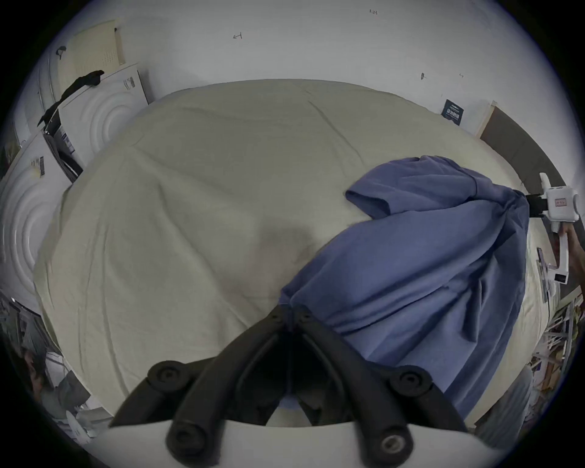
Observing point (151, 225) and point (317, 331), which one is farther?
point (151, 225)

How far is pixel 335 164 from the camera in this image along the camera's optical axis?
0.669 feet

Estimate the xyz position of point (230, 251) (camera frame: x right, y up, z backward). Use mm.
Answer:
(-54, -15, -143)

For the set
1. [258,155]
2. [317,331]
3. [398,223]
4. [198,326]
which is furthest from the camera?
[258,155]

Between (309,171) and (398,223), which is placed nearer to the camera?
(398,223)

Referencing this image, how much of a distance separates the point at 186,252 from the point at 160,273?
34 mm

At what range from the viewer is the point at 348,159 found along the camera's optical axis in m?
0.212

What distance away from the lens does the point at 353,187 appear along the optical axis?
7.04 inches

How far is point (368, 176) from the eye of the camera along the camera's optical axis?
7.44 inches

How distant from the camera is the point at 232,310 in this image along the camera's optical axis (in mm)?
119

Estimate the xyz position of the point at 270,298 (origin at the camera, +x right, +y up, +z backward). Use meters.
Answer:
(-0.017, -0.049, -0.125)

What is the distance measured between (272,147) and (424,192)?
8.53 inches

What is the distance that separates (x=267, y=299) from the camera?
0.410 ft

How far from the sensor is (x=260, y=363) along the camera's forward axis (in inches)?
2.43

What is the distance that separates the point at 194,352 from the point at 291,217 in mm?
145

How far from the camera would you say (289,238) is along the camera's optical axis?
5.95 inches

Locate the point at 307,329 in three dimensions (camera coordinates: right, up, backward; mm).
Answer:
(8, -49, -80)

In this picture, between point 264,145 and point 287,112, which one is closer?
point 264,145

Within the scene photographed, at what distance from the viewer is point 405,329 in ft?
0.400

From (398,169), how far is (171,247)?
290mm

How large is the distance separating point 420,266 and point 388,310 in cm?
5.8

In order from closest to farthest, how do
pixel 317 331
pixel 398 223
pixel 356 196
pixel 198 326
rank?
pixel 317 331, pixel 198 326, pixel 398 223, pixel 356 196

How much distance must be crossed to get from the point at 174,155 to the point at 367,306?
0.333 metres
